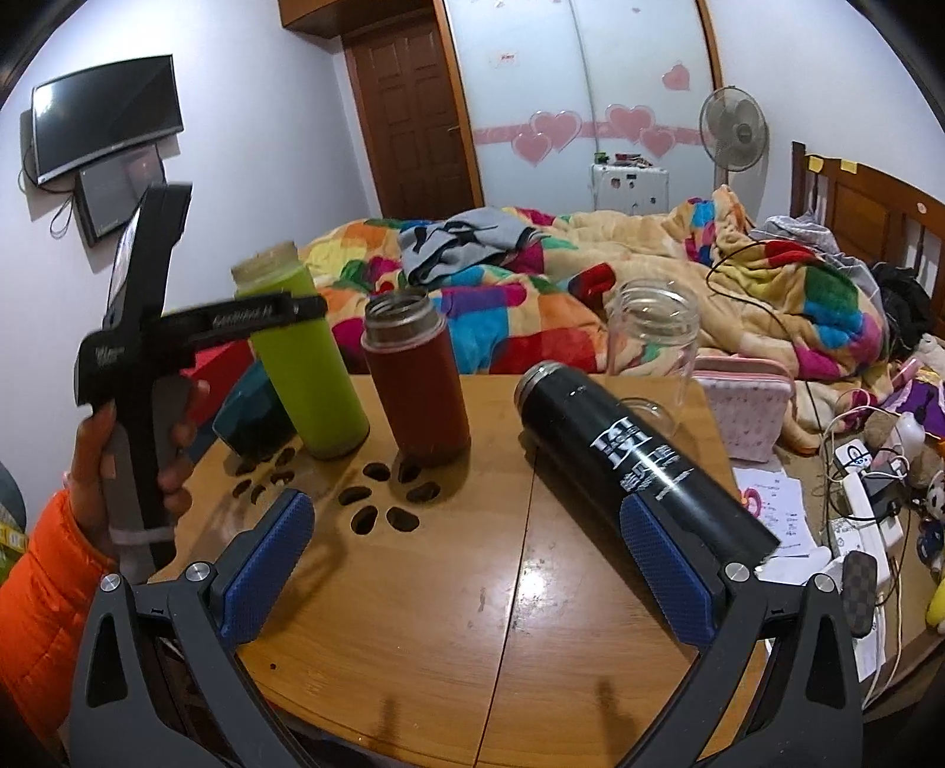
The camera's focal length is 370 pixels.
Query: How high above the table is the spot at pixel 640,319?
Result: ~4.0 inches
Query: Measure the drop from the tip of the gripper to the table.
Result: ~4.1 inches
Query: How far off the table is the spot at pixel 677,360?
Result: ~3.1 inches
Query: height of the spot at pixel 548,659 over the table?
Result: ~0.0 inches
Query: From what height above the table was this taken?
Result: ~8.3 inches
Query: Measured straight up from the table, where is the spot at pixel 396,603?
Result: ~0.0 inches
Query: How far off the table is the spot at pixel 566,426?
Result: ~2.1 inches
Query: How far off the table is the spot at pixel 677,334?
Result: ~3.9 inches
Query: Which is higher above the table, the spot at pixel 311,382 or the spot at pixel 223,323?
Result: the spot at pixel 223,323
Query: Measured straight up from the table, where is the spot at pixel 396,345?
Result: ~4.3 inches
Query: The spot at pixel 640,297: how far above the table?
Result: ~4.3 inches
